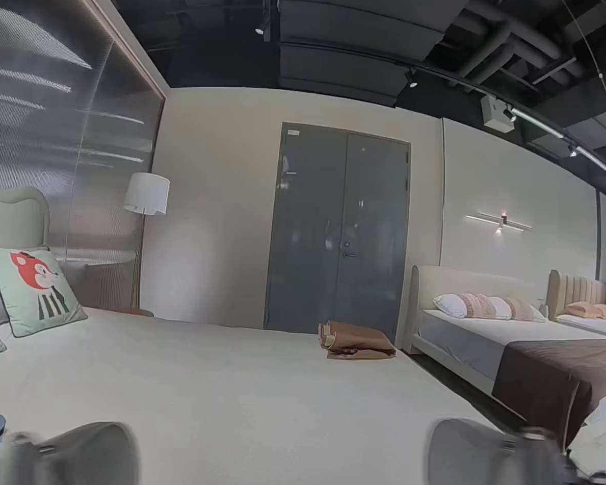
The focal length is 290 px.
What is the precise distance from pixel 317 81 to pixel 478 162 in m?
2.164

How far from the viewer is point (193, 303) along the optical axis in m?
2.811

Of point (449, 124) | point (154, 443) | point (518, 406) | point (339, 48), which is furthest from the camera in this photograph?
point (449, 124)

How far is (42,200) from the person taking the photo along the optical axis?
4.043 ft

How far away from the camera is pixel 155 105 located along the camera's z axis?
2783mm

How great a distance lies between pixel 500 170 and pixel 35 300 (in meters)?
4.530

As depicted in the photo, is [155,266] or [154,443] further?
[155,266]

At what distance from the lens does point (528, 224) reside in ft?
10.515

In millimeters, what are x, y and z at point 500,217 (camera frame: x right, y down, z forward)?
(2506, -407, 3177)

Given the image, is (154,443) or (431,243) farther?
(431,243)

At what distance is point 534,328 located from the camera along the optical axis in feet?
6.562

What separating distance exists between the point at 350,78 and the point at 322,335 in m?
2.665

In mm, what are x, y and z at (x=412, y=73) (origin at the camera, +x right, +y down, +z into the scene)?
(984, -1552, 2267)

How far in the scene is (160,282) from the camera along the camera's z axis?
2786 mm

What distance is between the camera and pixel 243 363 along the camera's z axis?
844mm

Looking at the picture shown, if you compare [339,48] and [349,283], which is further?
[349,283]

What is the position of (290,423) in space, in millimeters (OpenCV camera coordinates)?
(-23, 371, 518)

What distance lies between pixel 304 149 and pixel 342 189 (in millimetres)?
593

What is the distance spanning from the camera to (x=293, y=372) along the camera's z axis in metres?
0.819

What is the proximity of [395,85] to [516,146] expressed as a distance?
2082 mm

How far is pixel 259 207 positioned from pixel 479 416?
2.677m

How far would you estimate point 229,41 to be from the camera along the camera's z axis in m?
3.017

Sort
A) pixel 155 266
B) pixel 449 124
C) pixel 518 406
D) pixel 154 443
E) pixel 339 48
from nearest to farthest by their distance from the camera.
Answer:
pixel 154 443 < pixel 518 406 < pixel 339 48 < pixel 155 266 < pixel 449 124
